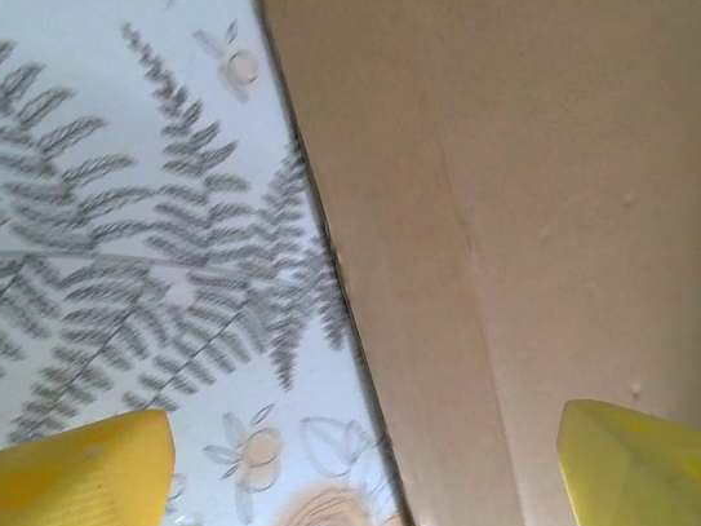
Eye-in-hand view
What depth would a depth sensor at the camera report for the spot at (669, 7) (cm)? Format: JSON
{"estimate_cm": 20.4}
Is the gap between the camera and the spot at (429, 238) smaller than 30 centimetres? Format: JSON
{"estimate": true}
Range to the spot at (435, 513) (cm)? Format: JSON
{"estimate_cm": 18.2}
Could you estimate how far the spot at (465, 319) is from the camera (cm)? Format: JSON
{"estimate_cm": 17.4}
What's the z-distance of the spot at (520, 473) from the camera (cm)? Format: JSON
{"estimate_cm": 20.1}
